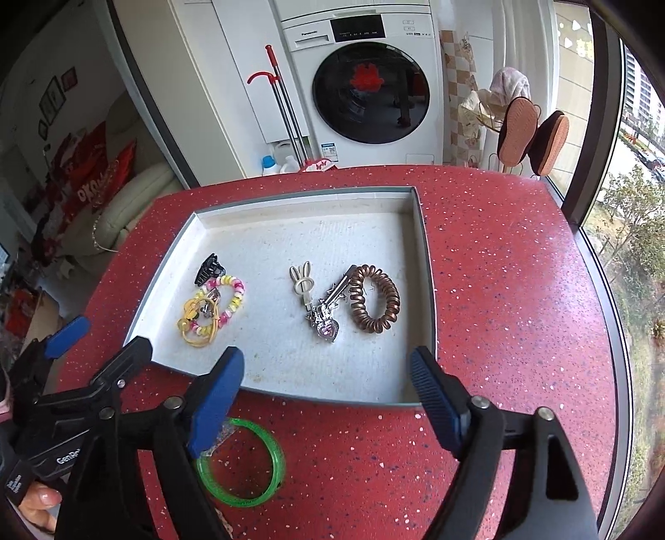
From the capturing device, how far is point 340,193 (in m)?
0.267

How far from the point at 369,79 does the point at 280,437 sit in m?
1.135

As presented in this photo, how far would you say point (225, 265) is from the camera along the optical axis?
0.919 feet

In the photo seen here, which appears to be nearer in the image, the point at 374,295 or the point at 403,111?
the point at 374,295

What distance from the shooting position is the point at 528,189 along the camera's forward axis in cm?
25.6

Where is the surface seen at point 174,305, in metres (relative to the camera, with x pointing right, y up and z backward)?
(-0.179, -0.027, -0.265)

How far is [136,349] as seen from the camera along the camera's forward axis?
122 mm

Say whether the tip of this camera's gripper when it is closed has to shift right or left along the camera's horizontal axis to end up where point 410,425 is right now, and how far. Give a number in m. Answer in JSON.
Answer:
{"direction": "right", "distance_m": 0.059}

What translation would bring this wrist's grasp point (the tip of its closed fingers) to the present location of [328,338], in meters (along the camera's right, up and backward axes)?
(0.001, -0.007, -0.070)

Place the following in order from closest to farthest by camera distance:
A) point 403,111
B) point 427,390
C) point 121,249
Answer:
point 427,390, point 121,249, point 403,111

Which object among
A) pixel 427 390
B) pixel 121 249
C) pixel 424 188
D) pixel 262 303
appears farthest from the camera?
pixel 121 249

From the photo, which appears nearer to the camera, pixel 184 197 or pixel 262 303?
pixel 262 303

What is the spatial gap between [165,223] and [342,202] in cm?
34.1

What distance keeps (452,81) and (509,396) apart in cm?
118.7

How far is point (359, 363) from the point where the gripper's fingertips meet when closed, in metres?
0.066

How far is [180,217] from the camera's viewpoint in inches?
15.49

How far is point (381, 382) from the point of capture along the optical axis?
6.84 inches

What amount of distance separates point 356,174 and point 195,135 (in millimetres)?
879

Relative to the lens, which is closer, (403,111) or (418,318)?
(418,318)

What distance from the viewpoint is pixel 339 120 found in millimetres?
969

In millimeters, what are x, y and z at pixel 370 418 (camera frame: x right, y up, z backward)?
(32, -97, -163)

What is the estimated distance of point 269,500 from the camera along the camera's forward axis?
13.6cm

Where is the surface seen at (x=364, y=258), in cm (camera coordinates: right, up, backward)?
(3.7, 2.4, -24.2)

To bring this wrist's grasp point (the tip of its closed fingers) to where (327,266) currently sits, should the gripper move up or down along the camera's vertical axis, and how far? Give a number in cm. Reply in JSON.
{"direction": "up", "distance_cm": 5.3}

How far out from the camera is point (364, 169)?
0.340 m

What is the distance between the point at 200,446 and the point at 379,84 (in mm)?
1149

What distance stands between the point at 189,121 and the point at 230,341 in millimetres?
1002
